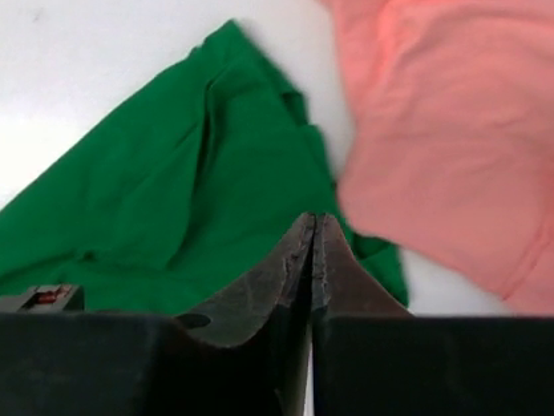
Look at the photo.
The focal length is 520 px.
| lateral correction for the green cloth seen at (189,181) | left |
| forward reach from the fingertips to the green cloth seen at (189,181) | 14.1 cm |
